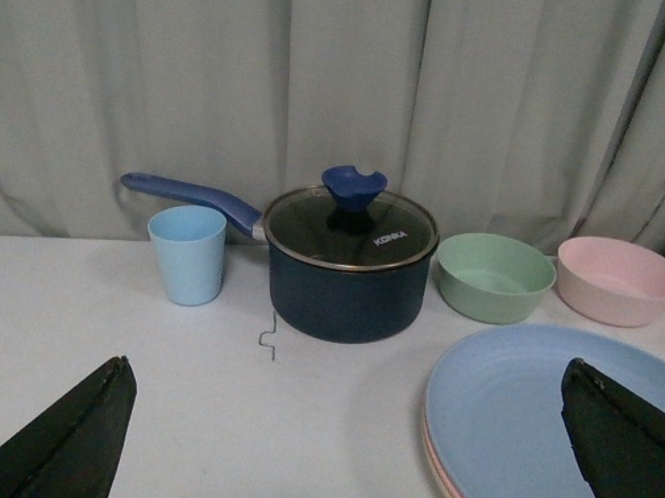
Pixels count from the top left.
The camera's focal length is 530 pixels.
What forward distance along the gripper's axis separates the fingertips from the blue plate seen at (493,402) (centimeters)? 22.9 centimeters
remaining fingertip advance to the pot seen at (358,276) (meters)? 0.301 meters
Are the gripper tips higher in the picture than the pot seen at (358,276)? no
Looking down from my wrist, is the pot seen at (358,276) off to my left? no
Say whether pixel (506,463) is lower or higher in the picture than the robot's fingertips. lower
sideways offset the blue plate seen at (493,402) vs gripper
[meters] right by 0.157 meters
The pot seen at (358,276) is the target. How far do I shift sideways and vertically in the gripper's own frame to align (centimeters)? right by 5.1 centimeters, down by 17.3 centimeters
